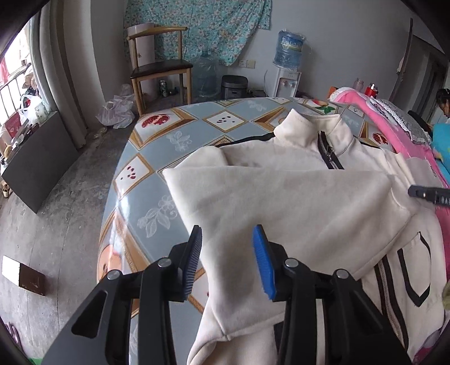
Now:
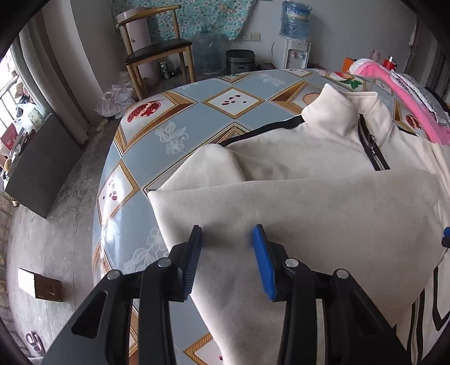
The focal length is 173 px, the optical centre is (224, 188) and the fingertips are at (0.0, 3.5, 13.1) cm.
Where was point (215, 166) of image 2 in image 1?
[210, 159]
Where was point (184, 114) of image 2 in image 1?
[188, 126]
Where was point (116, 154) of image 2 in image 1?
[132, 150]
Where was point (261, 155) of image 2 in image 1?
[241, 155]
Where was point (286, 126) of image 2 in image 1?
[261, 139]
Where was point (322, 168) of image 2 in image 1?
[285, 167]
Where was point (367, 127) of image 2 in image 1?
[328, 141]
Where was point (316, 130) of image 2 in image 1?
[283, 142]
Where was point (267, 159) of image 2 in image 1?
[245, 158]
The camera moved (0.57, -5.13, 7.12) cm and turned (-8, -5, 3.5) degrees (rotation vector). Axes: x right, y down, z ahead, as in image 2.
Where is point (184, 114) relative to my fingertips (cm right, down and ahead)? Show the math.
In image 1: (188, 126)
Lens distortion: too large to triangulate
Depth by eye ≈ 22.1 cm
Right of the camera ≈ -5.7 cm
Down from the camera ≈ -10.4 cm
From the fingertips = (right, down, depth) - fingertips = (-5.7, -10.4, 22.1) - (0.0, 3.5, 13.1) = (-5.7, -13.9, 9.0) cm
Would the fingertips close on that exact spot? no
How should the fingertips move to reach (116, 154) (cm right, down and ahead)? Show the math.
In image 1: (132, 150)
Lens distortion: too large to triangulate
Depth by eye ≈ 20.7 cm
Right of the camera ≈ -15.5 cm
Down from the camera ≈ -4.8 cm
From the fingertips = (right, down, depth) - fingertips = (-15.5, -4.8, 20.7) - (0.0, 3.5, 13.1) = (-15.5, -8.3, 7.6) cm
Would the fingertips close on that exact spot? no
